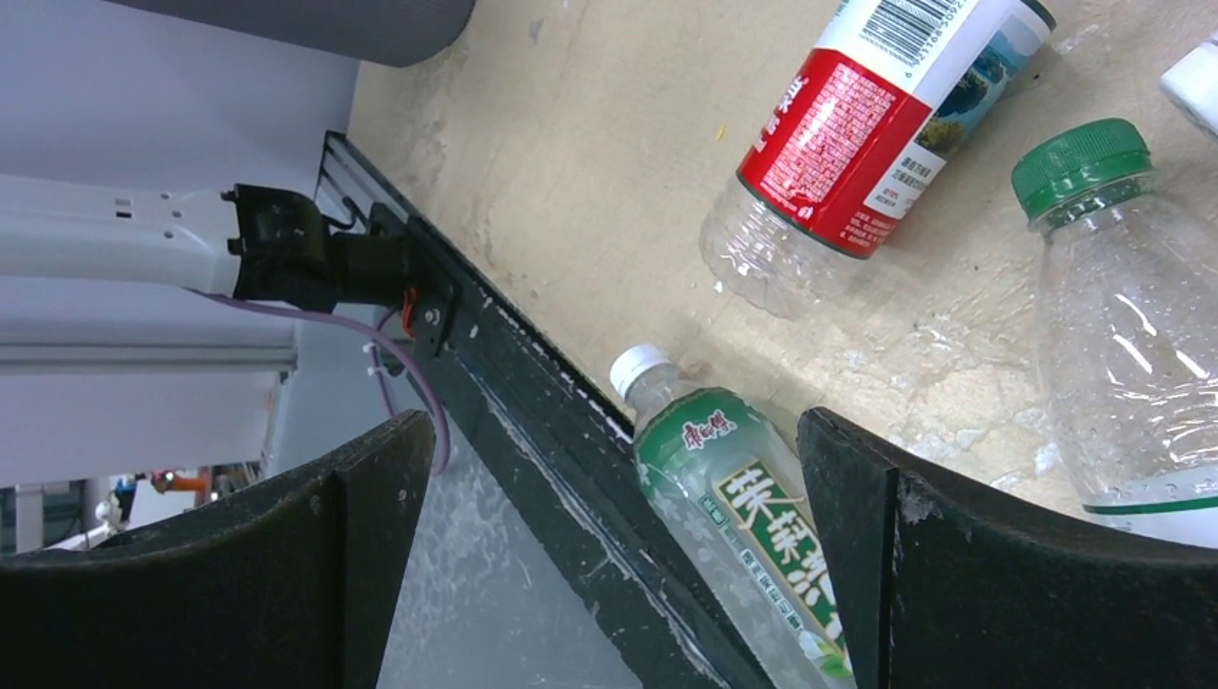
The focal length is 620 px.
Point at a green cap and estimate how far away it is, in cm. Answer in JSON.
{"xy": [1089, 157], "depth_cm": 16.6}
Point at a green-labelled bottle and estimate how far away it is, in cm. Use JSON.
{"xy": [717, 465], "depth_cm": 24.7}
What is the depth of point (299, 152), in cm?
74.3
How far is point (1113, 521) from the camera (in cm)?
15.8
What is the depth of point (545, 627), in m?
0.416
